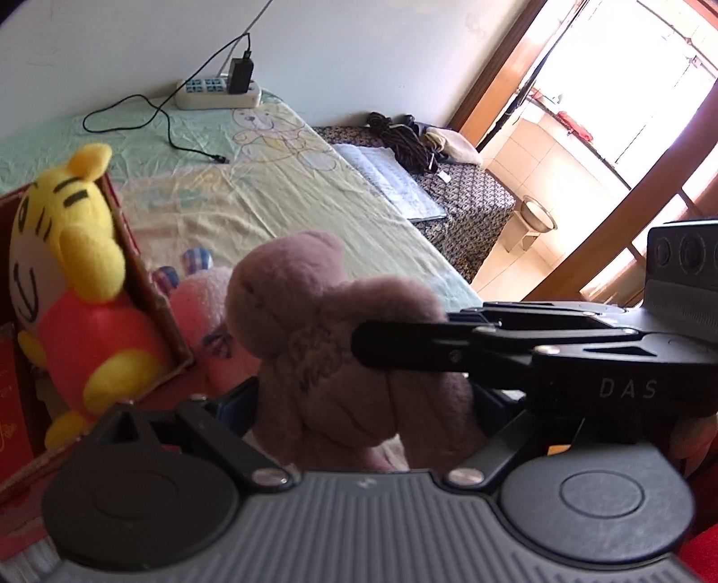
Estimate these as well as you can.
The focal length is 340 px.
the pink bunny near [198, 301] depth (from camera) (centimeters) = 22.0
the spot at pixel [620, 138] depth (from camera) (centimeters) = 161.1
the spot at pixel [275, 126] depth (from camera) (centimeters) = 53.1
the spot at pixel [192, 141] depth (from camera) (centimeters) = 42.1
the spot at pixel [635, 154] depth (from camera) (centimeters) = 159.9
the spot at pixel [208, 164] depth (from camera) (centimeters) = 40.4
